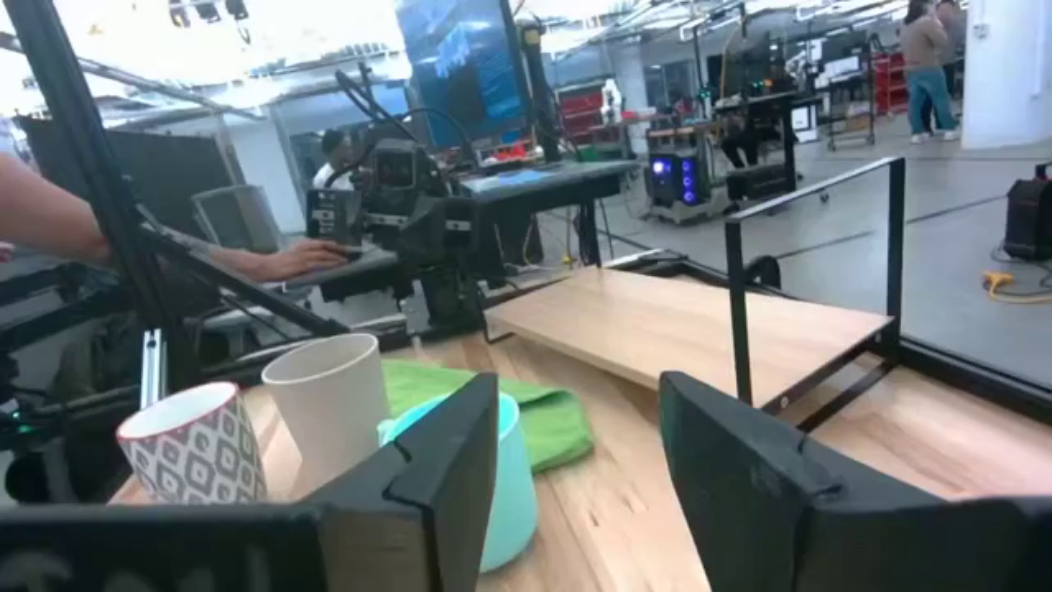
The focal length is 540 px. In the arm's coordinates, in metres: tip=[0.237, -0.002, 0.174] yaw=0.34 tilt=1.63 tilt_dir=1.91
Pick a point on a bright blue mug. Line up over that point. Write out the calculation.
Bright blue mug: at (513, 510)
Spot straight below the gripper: below the picture
Gap right in the picture ≈ -0.042 m
Gap up in the picture ≈ 0.157 m
Picture right, in the arm's axes = (cos(yaw), sin(yaw)) = (cos(0.34), sin(0.34)) = (0.943, 0.333)
Picture up, in the arm's axes = (-sin(yaw), cos(yaw)) = (-0.333, 0.943)
Move = gap right × picture right + gap up × picture up = -0.042 × (0.943, 0.333) + 0.157 × (-0.333, 0.943) = (-0.092, 0.134) m
Target = tip + move = (0.237, -0.002) + (-0.092, 0.134) = (0.145, 0.132) m
Length of the move = √((-0.092)² + 0.134²) = 0.163 m
Lined up to begin with (within 0.02 m)? 0.163 ≥ 0.02, so no
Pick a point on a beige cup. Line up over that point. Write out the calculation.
Beige cup: at (322, 380)
Spot straight below the gripper: below the picture
Gap right in the picture ≈ -0.188 m
Gap up in the picture ≈ 0.274 m
Picture right, in the arm's axes = (cos(yaw), sin(yaw)) = (cos(0.34), sin(0.34)) = (0.943, 0.333)
Picture up, in the arm's axes = (-sin(yaw), cos(yaw)) = (-0.333, 0.943)
Move = gap right × picture right + gap up × picture up = -0.188 × (0.943, 0.333) + 0.274 × (-0.333, 0.943) = (-0.269, 0.196) m
Target = tip + move = (0.237, -0.002) + (-0.269, 0.196) = (-0.032, 0.194) m
Length of the move = √((-0.269)² + 0.196²) = 0.333 m
Lined up to begin with (within 0.02 m)? 0.333 ≥ 0.02, so no
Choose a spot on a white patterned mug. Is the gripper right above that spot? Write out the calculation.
White patterned mug: at (188, 438)
Spot straight below the gripper: below the picture
Gap right in the picture ≈ -0.278 m
Gap up in the picture ≈ 0.234 m
Picture right, in the arm's axes = (cos(yaw), sin(yaw)) = (cos(0.34), sin(0.34)) = (0.943, 0.333)
Picture up, in the arm's axes = (-sin(yaw), cos(yaw)) = (-0.333, 0.943)
Move = gap right × picture right + gap up × picture up = -0.278 × (0.943, 0.333) + 0.234 × (-0.333, 0.943) = (-0.340, 0.128) m
Target = tip + move = (0.237, -0.002) + (-0.340, 0.128) = (-0.103, 0.126) m
Length of the move = √((-0.340)² + 0.128²) = 0.363 m
Lined up (within 0.02 m)? 0.363 ≥ 0.02, so no
